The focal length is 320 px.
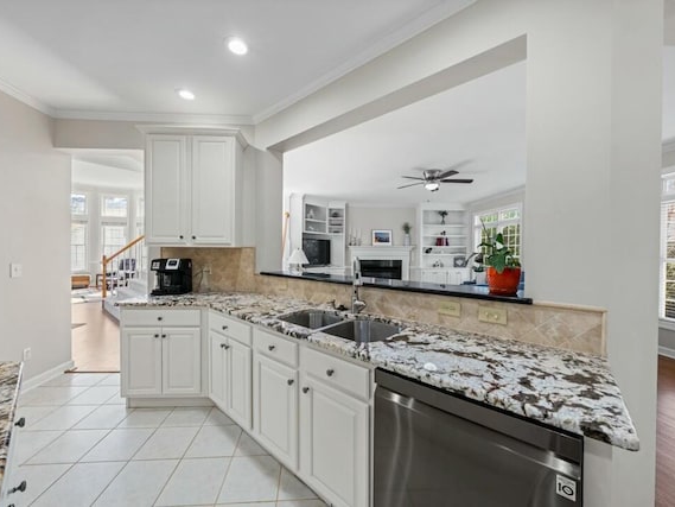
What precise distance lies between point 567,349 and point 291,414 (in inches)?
55.6

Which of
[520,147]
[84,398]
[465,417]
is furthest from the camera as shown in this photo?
[520,147]

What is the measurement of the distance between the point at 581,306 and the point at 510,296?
29cm

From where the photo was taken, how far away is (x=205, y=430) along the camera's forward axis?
2.42 meters

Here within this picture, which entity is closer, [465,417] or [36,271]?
[465,417]

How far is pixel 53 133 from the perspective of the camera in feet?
10.5

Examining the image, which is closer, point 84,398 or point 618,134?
point 618,134

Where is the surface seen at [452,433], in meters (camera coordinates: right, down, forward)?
(0.39, 0.61, 1.11)

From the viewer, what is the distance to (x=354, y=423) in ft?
4.85

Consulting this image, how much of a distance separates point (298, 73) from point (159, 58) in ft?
3.27

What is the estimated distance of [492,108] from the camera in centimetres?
303

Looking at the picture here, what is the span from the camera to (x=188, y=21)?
6.25 ft

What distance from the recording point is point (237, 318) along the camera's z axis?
2.28m

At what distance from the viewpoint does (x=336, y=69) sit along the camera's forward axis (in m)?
2.40

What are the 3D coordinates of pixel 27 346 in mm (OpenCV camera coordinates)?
(-2928, 874, 2944)

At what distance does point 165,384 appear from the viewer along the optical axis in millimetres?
2646

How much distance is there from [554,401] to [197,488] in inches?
75.1

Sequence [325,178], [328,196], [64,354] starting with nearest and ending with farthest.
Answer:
[64,354], [325,178], [328,196]

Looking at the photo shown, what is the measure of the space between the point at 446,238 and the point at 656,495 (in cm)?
728

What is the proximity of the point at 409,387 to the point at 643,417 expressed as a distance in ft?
3.38

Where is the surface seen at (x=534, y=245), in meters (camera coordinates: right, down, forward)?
(0.92, -0.04, 1.55)

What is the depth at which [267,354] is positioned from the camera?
2.01 m

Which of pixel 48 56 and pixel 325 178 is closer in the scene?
pixel 48 56
